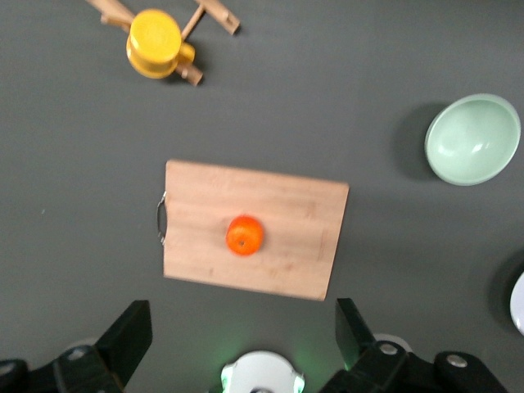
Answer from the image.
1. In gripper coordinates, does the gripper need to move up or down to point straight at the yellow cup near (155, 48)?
up
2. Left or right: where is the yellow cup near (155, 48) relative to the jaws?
left
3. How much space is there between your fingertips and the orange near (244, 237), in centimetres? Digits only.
37.9
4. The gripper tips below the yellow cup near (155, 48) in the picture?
yes
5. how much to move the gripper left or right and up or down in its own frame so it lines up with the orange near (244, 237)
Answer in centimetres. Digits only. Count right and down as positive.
-2.4, 3.4
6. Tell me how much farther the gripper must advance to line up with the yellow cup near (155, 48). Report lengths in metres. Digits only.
0.285
